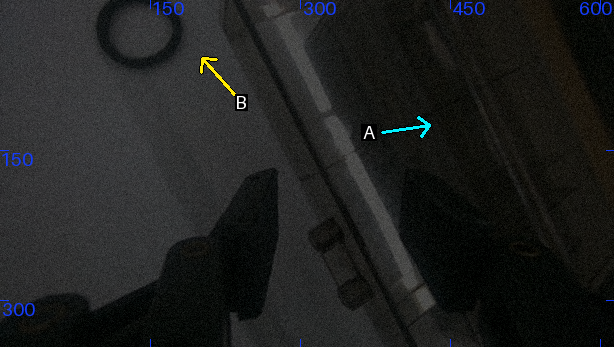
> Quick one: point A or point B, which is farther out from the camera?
Point B.
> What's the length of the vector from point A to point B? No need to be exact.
141 mm.
